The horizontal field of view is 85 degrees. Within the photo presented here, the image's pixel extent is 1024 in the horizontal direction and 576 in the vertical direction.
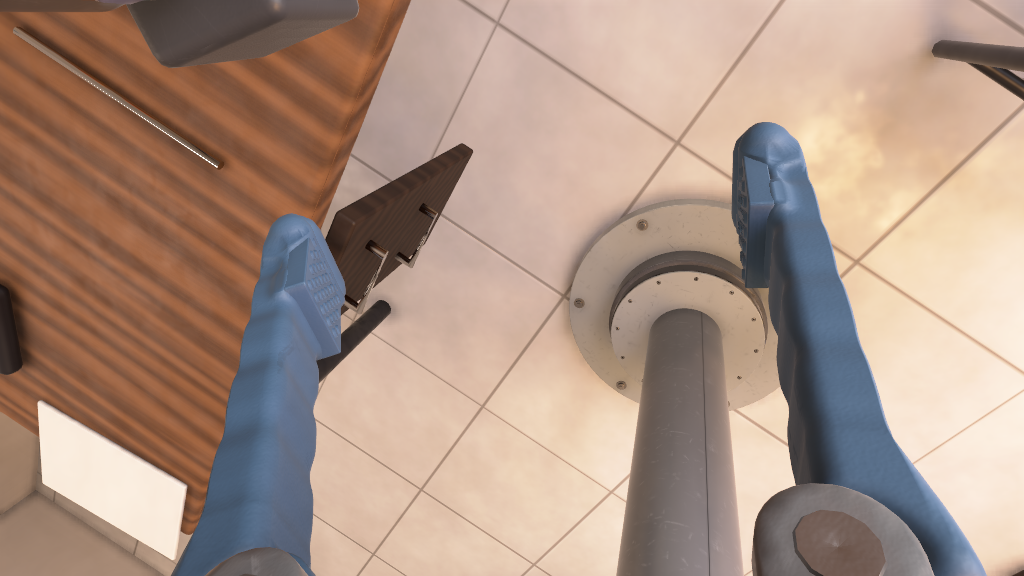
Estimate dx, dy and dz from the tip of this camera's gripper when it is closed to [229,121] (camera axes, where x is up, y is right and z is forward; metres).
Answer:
(0.148, -0.294, 0.398)

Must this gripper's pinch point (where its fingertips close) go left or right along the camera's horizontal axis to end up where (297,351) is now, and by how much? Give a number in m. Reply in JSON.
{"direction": "left", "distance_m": 0.055}

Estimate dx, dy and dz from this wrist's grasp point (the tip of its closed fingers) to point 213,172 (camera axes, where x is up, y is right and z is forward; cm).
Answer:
(10.3, -32.9, 43.1)

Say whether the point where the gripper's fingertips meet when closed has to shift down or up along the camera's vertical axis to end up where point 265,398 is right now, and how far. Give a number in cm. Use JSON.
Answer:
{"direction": "down", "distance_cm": 4.5}

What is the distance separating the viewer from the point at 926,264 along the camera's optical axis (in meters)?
1.126

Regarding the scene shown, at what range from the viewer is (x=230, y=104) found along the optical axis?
0.564 m

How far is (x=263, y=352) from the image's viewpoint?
4.95 inches

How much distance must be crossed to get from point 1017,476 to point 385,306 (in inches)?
61.52

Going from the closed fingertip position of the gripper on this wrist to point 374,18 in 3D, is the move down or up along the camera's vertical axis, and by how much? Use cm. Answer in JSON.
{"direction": "up", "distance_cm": 21.3}

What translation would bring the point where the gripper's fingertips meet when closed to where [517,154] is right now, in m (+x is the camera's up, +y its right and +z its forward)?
(0.281, 0.009, 1.093)

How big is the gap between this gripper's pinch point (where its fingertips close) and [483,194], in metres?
1.177

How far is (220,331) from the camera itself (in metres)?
0.710

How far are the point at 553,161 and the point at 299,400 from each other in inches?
46.36

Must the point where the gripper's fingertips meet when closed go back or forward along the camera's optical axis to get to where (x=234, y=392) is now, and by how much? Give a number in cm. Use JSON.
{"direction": "back", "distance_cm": 6.0}

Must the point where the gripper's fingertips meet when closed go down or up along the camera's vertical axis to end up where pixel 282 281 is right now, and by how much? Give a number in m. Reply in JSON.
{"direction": "down", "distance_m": 0.021}

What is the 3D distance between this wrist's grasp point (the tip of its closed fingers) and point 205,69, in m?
0.527

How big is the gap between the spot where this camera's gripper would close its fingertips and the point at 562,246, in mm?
1166

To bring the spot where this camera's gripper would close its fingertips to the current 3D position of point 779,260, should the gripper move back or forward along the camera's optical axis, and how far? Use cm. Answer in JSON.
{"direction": "back", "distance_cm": 5.9}

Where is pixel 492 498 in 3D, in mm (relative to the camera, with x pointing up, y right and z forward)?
(-668, -62, 1766)

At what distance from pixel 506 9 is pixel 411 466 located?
4.485ft
